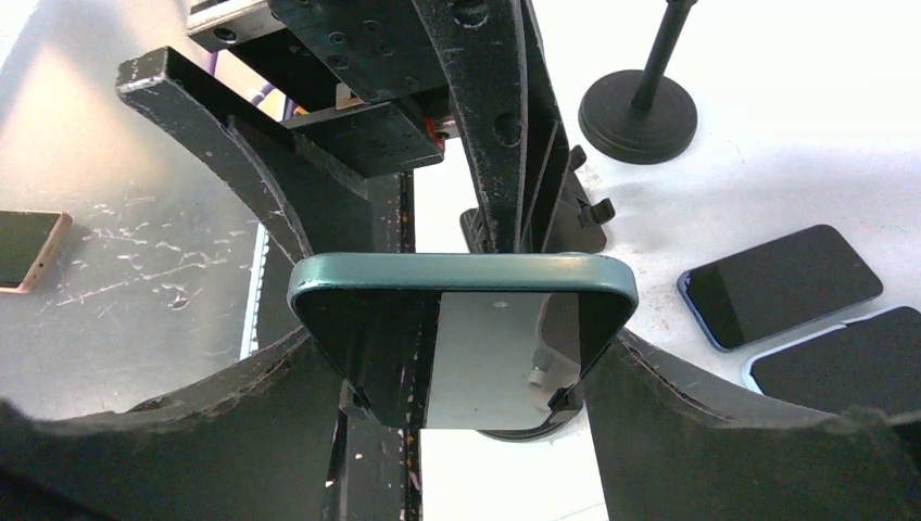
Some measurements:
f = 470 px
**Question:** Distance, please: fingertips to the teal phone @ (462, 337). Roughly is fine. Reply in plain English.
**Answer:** The gap between the jaw tips and the teal phone @ (462, 337) is about 4 cm.

